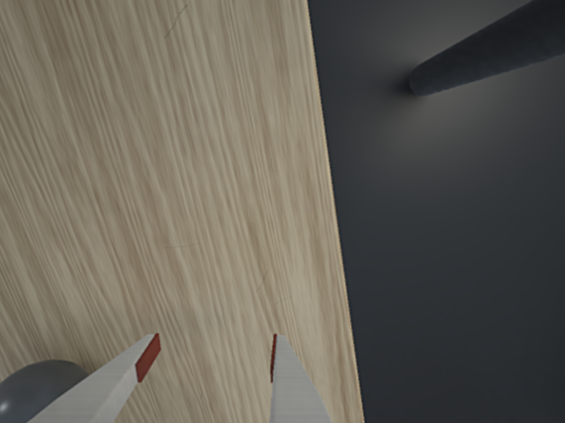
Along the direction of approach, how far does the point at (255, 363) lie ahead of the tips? Looks like 4.1 centimetres.
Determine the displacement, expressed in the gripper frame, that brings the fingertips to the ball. 10.5 centimetres to the left, 3.2 centimetres down and 0.3 centimetres back, relative to the hand.
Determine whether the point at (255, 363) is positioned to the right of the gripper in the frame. Yes
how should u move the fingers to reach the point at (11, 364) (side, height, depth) You'd move 15.2 centimetres to the left, 4.6 centimetres down and 4.1 centimetres forward.
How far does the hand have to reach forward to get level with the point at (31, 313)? Estimated 4.2 centimetres.
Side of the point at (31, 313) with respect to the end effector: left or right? Pretty sure it's left.
